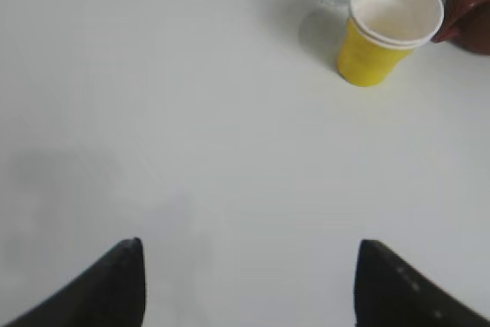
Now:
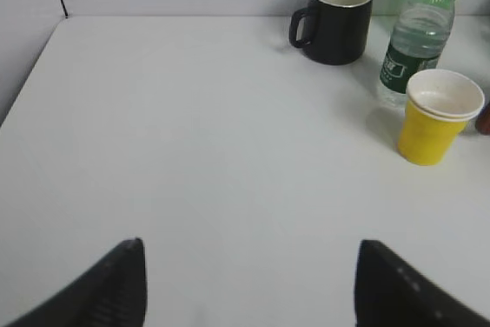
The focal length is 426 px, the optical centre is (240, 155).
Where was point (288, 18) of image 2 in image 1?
out of view
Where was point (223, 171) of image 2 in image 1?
[127, 121]
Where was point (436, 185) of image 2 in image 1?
[378, 114]
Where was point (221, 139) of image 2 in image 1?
[120, 73]
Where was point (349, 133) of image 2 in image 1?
[280, 50]
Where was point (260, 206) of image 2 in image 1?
[176, 166]
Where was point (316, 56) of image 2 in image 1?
out of view
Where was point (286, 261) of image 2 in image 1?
[210, 235]
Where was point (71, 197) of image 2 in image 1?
out of view
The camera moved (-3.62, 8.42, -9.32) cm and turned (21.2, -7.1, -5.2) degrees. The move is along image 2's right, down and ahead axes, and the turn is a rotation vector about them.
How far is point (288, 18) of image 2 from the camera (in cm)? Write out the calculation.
Match in image 1: out of view, so can't triangulate
Depth ≈ 68.1 cm
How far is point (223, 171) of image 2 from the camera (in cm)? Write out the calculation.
Match in image 1: (127, 121)
Lens distortion: small
With the camera's turn undone = (127, 121) rotated by (-21.2, 7.1, 5.2) degrees = (176, 273)
Shift in y = 273 - 171 = 102 px
Pixels from centre = 273 - 155 = 118 px
Depth = (focal length * move down - pixels from centre * move ahead) / shift = (426 * 8.42 - 118 * (-9.32)) / 102 = (3586.92 - (-1099.76)) / 102 = 4686.68 / 102 = 45.9 cm
